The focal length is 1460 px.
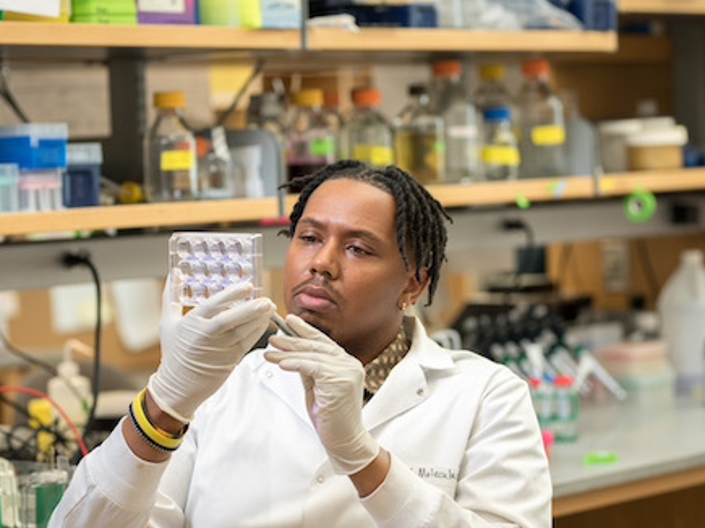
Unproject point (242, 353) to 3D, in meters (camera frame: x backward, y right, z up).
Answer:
(-1.77, -0.13, -0.11)

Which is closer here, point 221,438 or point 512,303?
point 221,438

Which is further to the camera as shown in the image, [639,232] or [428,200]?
[639,232]

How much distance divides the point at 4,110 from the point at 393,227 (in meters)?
1.39

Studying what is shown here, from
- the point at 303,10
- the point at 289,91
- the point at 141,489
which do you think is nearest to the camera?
the point at 141,489

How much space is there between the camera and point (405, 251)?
1.93 m

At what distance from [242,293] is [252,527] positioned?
1.22 ft

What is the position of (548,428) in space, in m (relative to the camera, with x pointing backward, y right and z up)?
(-3.03, 0.41, -0.34)

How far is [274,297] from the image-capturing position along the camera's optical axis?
13.1 feet

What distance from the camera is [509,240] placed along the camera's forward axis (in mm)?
3417

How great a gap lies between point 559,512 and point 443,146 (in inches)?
33.5

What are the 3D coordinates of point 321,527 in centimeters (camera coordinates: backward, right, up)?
(-193, -4, -35)

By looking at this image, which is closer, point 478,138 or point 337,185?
point 337,185

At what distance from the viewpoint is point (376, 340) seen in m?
2.00

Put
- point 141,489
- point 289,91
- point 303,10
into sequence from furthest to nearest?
point 289,91 → point 303,10 → point 141,489

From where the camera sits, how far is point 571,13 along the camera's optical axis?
3274 mm

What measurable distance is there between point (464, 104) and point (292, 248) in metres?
1.29

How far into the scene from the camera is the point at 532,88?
3334mm

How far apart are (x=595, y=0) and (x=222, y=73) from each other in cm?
92

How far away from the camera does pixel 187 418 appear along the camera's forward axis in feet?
5.82

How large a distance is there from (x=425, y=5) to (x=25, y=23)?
895 mm

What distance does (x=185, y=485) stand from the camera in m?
2.01

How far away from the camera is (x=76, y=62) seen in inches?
115
